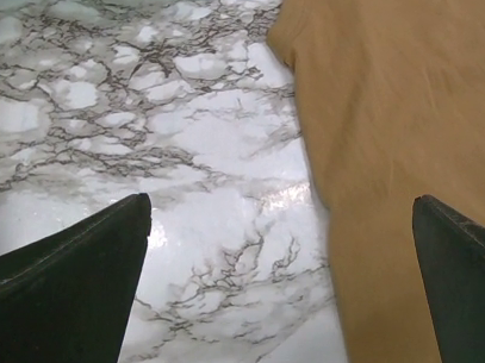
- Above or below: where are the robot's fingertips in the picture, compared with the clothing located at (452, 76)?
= below
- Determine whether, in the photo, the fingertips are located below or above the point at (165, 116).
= below
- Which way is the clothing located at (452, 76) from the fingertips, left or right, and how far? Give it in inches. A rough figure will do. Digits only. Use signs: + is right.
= +6
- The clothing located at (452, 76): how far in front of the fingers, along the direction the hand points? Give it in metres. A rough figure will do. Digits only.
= 0.24
